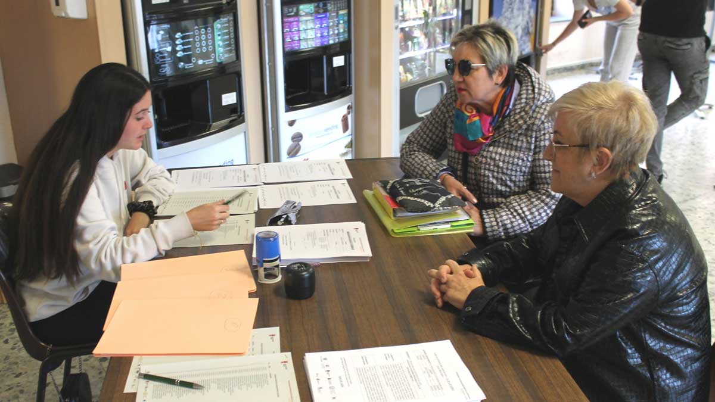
What's the range from the camera to the green folder at <417, 221>? Report lengths in m.
Answer: 2.59 m
How distant is the document with logo at <225, 380> from the green folder at <417, 221>? Report lengths in m.
Answer: 0.79 m
From the image, estimate how long the black clutch bag really is. Report lengths in m.
Answer: 0.23 m
